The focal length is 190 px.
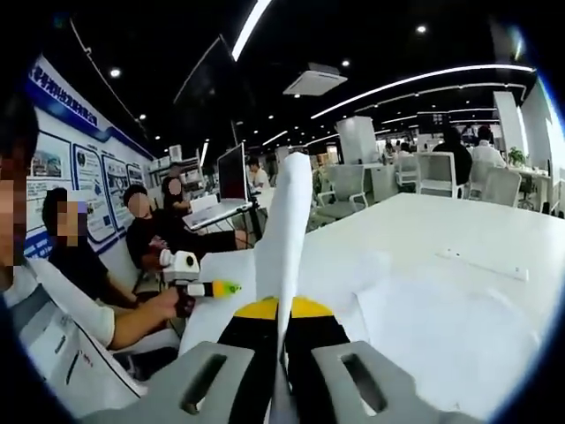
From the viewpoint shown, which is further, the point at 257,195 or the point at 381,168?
the point at 381,168

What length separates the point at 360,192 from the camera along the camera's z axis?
2.154 meters

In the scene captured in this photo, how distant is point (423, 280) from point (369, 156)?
22.166ft

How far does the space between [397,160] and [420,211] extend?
299.1 cm

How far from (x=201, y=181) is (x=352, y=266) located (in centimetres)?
467.9

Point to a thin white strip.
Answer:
[487,265]

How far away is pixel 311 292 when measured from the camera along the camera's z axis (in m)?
0.358

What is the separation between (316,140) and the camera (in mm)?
5367

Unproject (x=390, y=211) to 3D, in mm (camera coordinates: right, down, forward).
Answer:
(472, -13, 717)

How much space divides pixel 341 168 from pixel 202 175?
3.482m

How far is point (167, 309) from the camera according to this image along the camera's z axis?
0.312 m

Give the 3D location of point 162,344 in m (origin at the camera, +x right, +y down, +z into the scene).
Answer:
(-0.343, 0.371, 0.350)

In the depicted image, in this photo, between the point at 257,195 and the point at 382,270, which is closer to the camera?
the point at 382,270

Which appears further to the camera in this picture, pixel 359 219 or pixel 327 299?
pixel 359 219

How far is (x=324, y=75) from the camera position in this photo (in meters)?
2.382

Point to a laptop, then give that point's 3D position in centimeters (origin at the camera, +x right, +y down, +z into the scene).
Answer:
(231,177), at (-23.5, -17.2, 82.0)

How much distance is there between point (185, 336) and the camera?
266mm

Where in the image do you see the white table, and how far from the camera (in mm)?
(415, 225), 520 mm

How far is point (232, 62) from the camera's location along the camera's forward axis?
484 mm

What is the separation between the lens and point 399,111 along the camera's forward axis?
491.3cm
